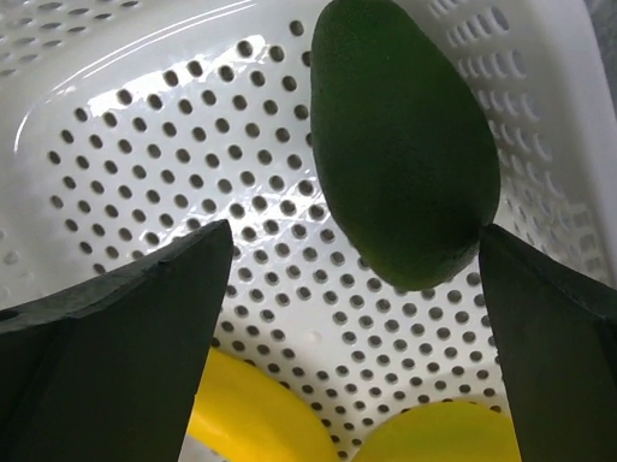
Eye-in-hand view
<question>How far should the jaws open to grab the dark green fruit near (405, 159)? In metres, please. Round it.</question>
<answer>0.05 m.</answer>
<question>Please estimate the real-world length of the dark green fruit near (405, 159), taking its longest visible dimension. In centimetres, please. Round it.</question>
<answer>9 cm.</answer>
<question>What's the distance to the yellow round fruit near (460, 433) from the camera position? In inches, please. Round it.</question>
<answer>8 in.</answer>
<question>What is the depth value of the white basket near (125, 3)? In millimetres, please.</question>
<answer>155 mm.</answer>
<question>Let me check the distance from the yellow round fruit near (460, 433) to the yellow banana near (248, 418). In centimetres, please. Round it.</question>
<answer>10 cm.</answer>
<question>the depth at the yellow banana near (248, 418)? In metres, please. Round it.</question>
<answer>0.20 m.</answer>
